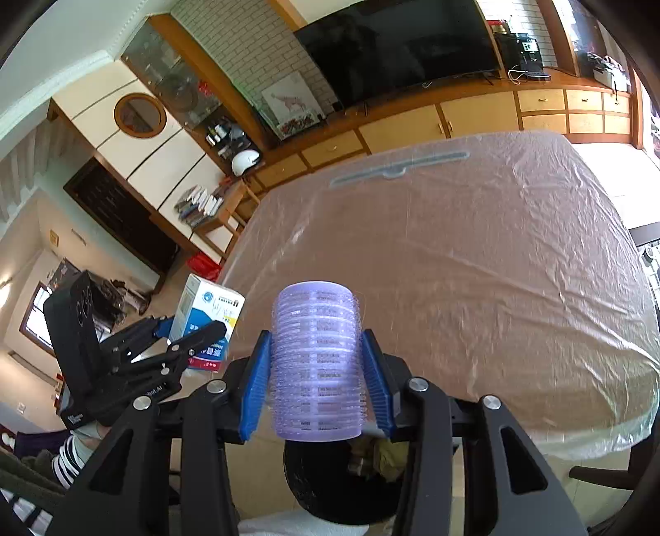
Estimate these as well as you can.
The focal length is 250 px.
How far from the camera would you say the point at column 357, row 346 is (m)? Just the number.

0.111

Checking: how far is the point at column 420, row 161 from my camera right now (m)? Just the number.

0.393

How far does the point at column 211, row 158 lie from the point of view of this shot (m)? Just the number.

2.130

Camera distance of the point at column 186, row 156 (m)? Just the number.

1.881

